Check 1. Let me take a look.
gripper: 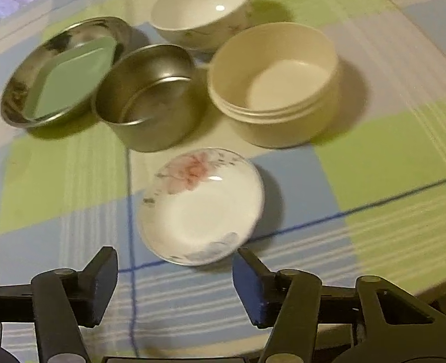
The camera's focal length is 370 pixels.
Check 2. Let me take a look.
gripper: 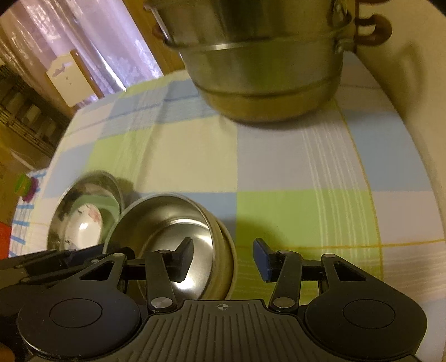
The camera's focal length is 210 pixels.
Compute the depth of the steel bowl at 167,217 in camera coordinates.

17.7 cm

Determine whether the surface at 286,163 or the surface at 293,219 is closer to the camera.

The surface at 293,219

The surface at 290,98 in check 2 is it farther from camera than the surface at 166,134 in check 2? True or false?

False

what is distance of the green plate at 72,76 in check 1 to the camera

48.4 cm

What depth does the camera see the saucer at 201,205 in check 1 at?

31.1 cm

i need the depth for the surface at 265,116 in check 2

27.3 cm

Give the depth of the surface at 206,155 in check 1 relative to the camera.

31.8 cm

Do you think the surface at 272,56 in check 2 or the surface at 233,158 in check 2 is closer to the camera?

The surface at 272,56 in check 2

